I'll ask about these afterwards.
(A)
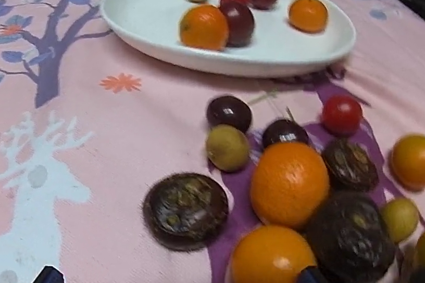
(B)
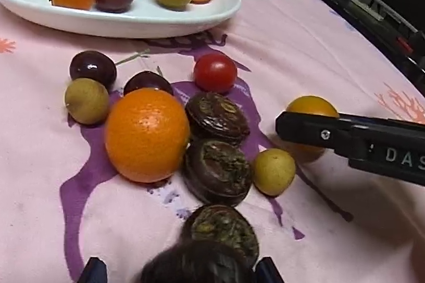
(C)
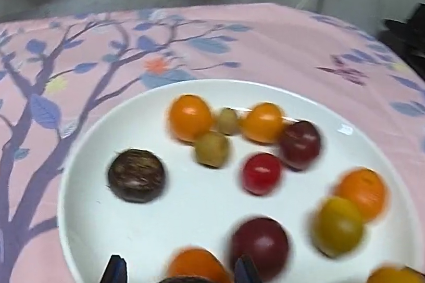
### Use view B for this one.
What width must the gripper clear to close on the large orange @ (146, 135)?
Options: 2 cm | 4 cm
4 cm

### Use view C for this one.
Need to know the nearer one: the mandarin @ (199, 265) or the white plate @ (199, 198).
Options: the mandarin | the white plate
the mandarin

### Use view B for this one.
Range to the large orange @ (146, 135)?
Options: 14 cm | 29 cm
14 cm

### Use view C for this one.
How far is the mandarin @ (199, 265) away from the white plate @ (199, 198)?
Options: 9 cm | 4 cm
9 cm

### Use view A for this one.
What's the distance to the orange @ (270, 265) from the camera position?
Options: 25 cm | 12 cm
12 cm

